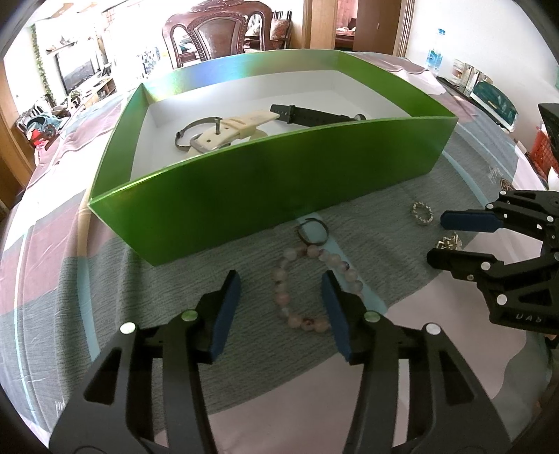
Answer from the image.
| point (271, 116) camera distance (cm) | 13.5 |
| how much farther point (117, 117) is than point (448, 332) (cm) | 18.6 |
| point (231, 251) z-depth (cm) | 13.9 |
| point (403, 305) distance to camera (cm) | 11.5 |
